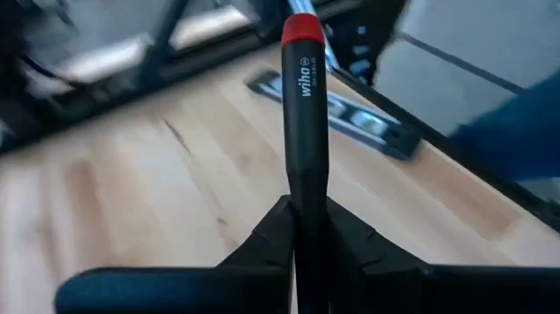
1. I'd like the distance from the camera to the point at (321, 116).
9.2 cm.
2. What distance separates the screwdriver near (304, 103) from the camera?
9.1 cm.
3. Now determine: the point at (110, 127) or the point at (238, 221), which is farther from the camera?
The point at (110, 127).
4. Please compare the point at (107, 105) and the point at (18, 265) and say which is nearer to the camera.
The point at (18, 265).
